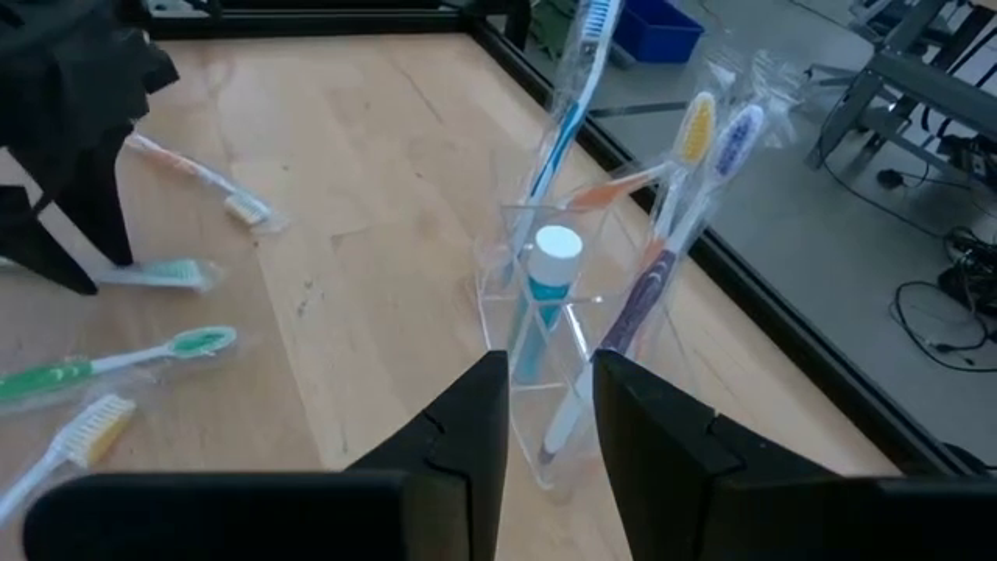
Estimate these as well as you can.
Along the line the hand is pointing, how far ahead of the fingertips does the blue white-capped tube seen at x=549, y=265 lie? I'd say 125mm.
